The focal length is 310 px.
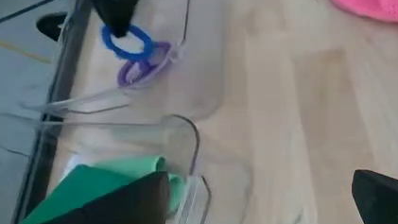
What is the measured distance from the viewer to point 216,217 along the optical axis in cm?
27.2

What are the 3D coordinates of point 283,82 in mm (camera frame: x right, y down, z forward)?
(83, -29, 299)

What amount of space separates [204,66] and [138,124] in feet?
0.35

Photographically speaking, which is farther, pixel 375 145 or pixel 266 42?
pixel 266 42

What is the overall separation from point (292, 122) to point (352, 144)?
56mm

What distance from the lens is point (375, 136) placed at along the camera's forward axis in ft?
0.77

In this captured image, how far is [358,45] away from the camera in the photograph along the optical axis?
0.902 ft

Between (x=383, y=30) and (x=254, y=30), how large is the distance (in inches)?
5.11

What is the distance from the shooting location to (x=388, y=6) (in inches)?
10.17

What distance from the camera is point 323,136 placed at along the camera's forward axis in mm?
255

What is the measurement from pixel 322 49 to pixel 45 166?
0.38m

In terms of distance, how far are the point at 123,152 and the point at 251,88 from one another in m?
0.17

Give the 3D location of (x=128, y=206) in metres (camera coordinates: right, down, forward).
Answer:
(-0.017, 0.023, 0.075)

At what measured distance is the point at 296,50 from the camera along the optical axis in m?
0.31

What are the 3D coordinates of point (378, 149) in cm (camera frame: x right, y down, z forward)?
(14.1, 3.0, 22.9)

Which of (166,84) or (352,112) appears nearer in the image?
(352,112)

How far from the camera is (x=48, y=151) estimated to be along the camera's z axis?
1.427 ft

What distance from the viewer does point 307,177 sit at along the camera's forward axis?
0.808 ft

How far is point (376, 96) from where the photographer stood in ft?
0.81

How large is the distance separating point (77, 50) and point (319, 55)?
0.39 meters
